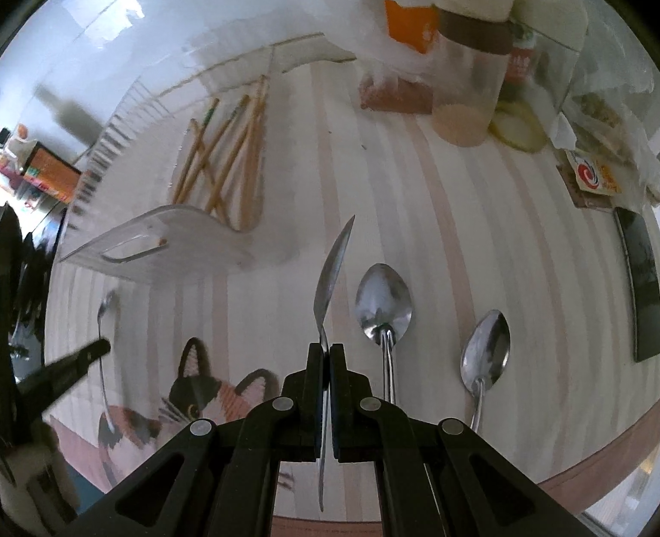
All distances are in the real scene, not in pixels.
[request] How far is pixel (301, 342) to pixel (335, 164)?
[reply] About 13.9 centimeters apart.
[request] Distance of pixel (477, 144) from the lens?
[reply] Estimated at 18.6 centimeters.
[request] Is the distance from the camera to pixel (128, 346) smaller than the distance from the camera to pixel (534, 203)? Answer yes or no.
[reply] no
